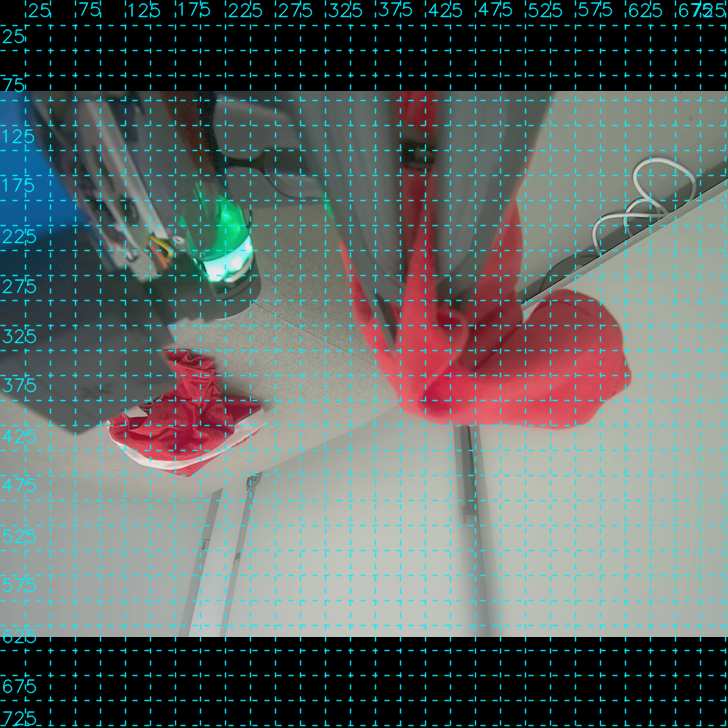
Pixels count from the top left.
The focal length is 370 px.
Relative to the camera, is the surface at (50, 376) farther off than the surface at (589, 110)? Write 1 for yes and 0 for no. 0
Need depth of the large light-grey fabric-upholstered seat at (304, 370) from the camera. 0.542 m
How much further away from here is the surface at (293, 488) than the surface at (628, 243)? 0.682 m
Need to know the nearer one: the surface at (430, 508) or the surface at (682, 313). The surface at (682, 313)
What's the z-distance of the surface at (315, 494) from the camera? 1.203 m
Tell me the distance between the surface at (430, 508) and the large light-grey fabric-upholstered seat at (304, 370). 0.468 m
